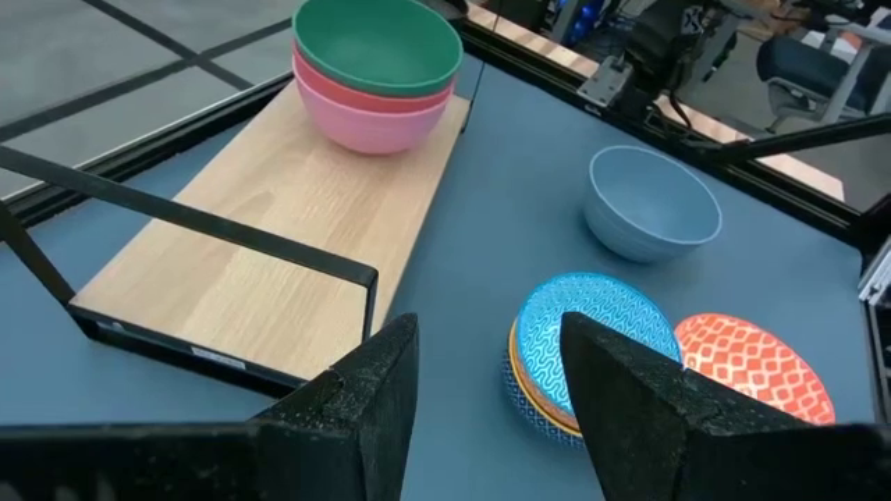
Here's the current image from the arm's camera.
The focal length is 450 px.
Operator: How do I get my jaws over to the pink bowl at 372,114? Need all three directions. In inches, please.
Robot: left 3.0in, up 1.5in, forward 11.9in
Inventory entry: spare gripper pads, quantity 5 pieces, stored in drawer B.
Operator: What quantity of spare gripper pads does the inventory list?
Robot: 5 pieces
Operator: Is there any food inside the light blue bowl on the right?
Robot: No, that bowl looks empty.
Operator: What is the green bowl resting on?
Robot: A stack of pinkish bowls
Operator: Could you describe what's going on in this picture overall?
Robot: A dark two-fingered gripper reaches over a blue-grey work surface with colourful bowls and patterned round dishes on it. To the left, a wooden-topped rack with a black metal frame holds some of the bowls. A grey floor and some equipment are visible in the background.
